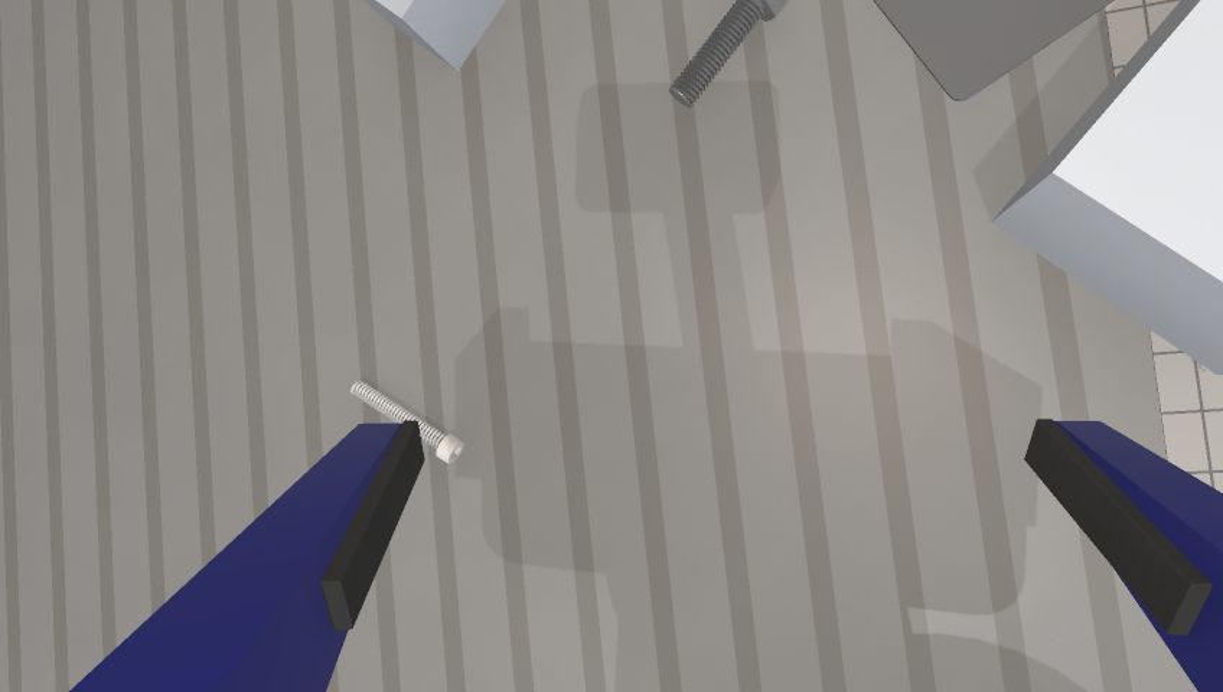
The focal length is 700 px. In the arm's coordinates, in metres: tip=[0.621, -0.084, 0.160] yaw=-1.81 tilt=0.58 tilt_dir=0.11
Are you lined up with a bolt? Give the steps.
Bolt: pixel (721, 46)
Where the gripper would land: (751, 414)
Offset right in the picture ≈ -0.006 m
Offset up in the picture ≈ 0.094 m
Picture right, in the arm's axes = (cos(yaw), sin(yaw)) = (cos(-1.81), sin(-1.81)) = (-0.237, -0.972)
Picture up, in the arm's axes = (-sin(yaw), cos(yaw)) = (0.972, -0.237)
Move = offset right * picture right + offset up * picture up = -0.006 * (-0.237, -0.972) + 0.094 * (0.972, -0.237) = (0.093, -0.016) m
Target = tip + move = (0.621, -0.084) + (0.093, -0.016) = (0.714, -0.100) m
Distance to move = sqrt(0.093^2 + (-0.016)^2) = 0.094 m
Lined up (within 0.02 m)? 0.094 >= 0.02, so no
